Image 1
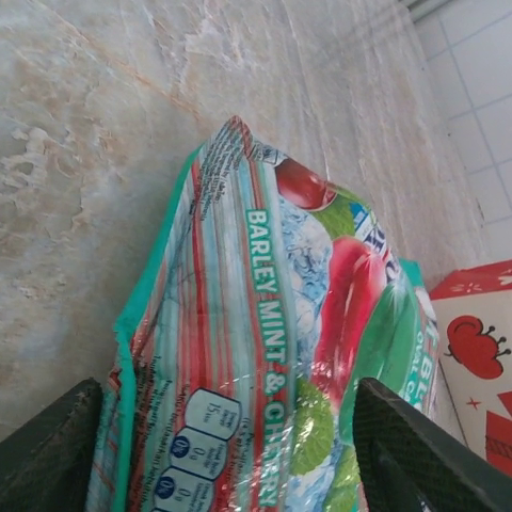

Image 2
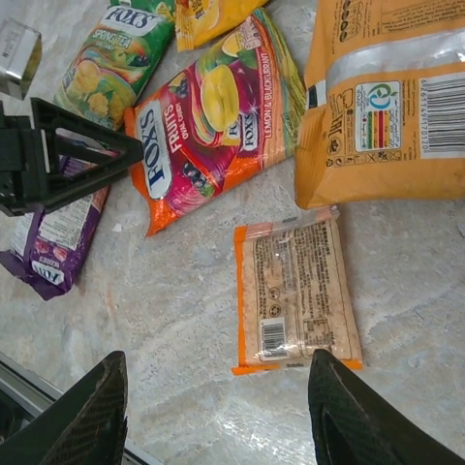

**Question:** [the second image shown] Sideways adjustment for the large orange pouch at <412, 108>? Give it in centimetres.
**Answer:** Right 10 centimeters.

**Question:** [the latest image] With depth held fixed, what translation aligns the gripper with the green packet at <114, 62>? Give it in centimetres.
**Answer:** Left 10 centimeters, then up 6 centimeters.

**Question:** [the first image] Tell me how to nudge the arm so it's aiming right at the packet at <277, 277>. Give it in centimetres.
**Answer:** Right 1 centimeter, then up 2 centimeters.

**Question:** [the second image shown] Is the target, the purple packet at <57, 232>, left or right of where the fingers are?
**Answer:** Left.

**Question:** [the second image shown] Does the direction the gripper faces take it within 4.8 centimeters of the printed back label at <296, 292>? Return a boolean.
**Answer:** False

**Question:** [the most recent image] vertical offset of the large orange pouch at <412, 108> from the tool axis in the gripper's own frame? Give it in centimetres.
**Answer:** Up 5 centimeters.

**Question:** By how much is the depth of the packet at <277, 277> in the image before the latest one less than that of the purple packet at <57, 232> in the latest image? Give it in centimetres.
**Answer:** 27 centimeters.

